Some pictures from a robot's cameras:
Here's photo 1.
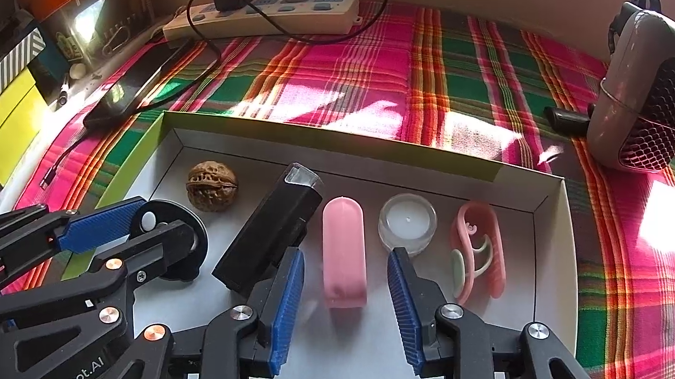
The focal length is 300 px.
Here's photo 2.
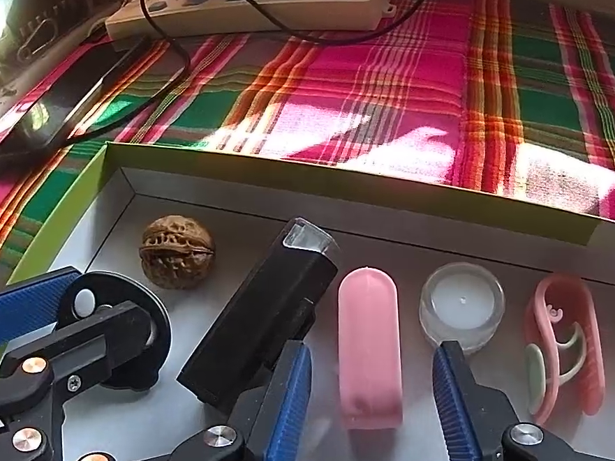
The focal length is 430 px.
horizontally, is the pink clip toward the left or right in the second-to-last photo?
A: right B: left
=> A
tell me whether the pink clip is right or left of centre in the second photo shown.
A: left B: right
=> B
